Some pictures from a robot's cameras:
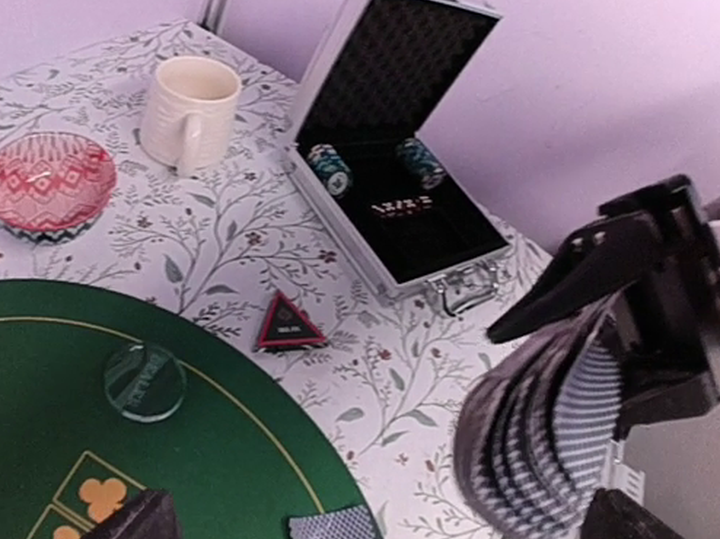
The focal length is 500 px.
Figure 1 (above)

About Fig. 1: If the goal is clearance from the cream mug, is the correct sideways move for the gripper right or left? right
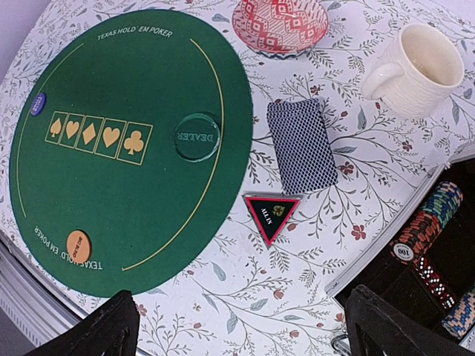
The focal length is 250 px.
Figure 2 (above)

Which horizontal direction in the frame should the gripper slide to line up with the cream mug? right
